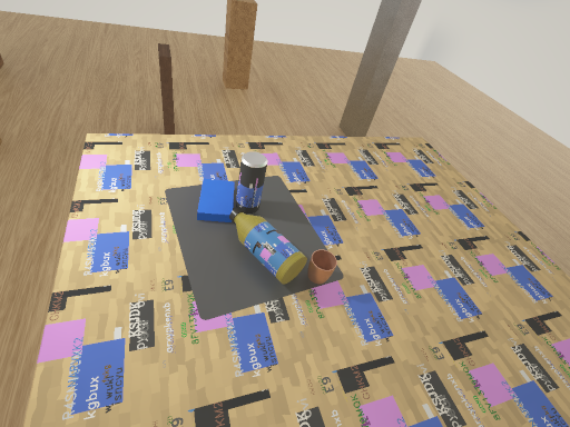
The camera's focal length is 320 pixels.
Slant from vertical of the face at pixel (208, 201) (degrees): 90°
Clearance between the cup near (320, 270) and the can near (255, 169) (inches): 6.9 inches
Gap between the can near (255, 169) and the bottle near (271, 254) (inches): 1.0 inches
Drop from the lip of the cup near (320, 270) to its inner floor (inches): 1.7 inches
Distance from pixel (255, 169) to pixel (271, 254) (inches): 6.7 inches
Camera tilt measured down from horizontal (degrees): 43°
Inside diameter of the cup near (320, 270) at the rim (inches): 1.8 inches
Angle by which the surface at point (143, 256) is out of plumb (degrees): 90°
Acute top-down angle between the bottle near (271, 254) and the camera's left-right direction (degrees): 46°
